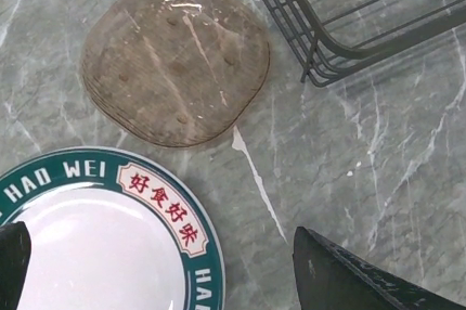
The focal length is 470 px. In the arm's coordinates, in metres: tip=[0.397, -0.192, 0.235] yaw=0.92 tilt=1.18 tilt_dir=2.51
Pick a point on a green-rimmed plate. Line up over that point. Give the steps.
Green-rimmed plate: at (100, 288)
Spot straight below the gripper: (178, 284)
Error right in the picture ≈ -0.058 m
Error up in the picture ≈ -0.004 m
Picture right, in the arm's axes = (cos(yaw), sin(yaw)) = (cos(0.92), sin(0.92)) = (0.606, 0.796)
Picture up, in the arm's axes = (-sin(yaw), cos(yaw)) = (-0.796, 0.606)
Move = error right · picture right + error up · picture up = -0.058 · (0.606, 0.796) + (-0.004) · (-0.796, 0.606) = (-0.032, -0.049) m
Goal = tip + move = (0.397, -0.192) + (-0.032, -0.049) = (0.365, -0.241) m
Length of the move = √((-0.032)² + (-0.049)²) = 0.059 m
Lined up already (within 0.02 m)? 0.059 ≥ 0.02, so no
